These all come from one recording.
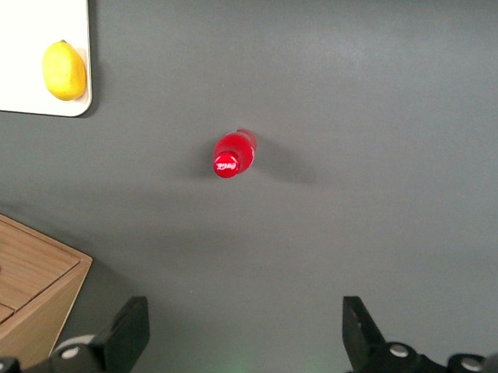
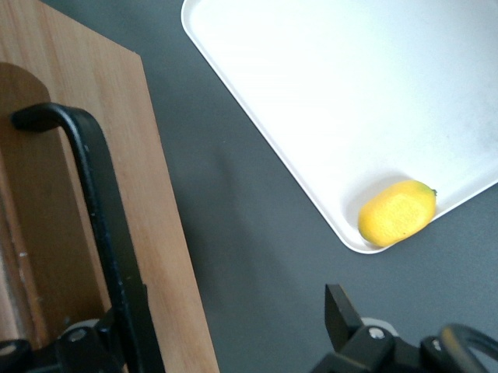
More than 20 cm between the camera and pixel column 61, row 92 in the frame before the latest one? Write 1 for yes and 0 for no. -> 1
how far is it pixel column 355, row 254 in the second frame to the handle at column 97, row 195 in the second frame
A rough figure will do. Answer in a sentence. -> The Euclidean distance from pixel column 355, row 254 in the second frame to the handle at column 97, row 195 in the second frame measures 32 cm.
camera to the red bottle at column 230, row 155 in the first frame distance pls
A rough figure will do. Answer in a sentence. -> From the lens, the red bottle at column 230, row 155 in the first frame is about 36 cm away.
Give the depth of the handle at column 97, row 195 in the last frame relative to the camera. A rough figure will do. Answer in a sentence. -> Seen from the camera, the handle at column 97, row 195 in the last frame lies at a depth of 11 cm.
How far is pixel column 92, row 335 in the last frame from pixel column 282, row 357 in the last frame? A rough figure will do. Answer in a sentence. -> The real-world distance between pixel column 92, row 335 in the last frame and pixel column 282, row 357 in the last frame is approximately 37 cm.
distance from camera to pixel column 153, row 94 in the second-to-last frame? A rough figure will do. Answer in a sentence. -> From where the picture was taken, pixel column 153, row 94 in the second-to-last frame is about 53 cm away.
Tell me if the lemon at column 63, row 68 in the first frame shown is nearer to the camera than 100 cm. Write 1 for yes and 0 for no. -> 1
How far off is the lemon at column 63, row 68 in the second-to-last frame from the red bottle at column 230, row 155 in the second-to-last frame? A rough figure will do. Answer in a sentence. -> Measured in 3D, the distance from the red bottle at column 230, row 155 in the second-to-last frame to the lemon at column 63, row 68 in the second-to-last frame is 30 cm.
